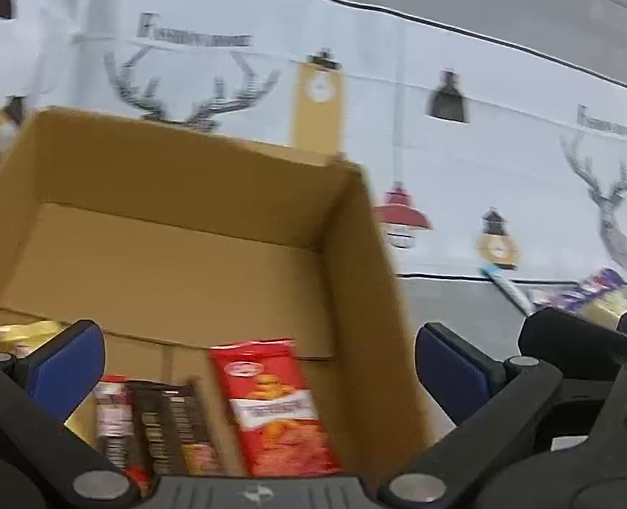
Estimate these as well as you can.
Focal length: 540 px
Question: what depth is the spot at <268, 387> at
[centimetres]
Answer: 38.1 cm

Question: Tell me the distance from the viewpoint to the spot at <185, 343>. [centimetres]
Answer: 39.9 cm

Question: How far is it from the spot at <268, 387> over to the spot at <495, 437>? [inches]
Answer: 12.6 in

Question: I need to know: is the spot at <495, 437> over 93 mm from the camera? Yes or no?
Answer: no

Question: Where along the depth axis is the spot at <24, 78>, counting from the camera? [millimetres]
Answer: 438 mm

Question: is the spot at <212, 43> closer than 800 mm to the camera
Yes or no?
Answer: yes

